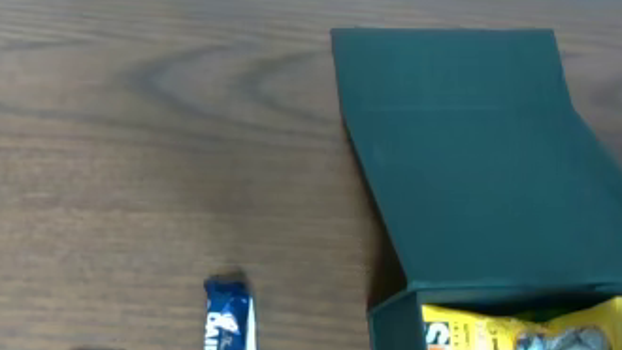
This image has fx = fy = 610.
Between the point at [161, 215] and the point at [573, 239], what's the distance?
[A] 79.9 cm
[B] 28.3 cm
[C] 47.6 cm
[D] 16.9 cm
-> [B] 28.3 cm
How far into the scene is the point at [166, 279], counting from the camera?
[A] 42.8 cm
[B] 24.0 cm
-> [A] 42.8 cm
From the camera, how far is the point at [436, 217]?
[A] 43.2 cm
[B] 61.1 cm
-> [A] 43.2 cm
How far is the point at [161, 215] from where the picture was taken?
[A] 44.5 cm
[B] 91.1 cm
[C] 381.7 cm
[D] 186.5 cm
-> [A] 44.5 cm
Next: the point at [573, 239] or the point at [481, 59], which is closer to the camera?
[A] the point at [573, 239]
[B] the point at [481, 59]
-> [A] the point at [573, 239]
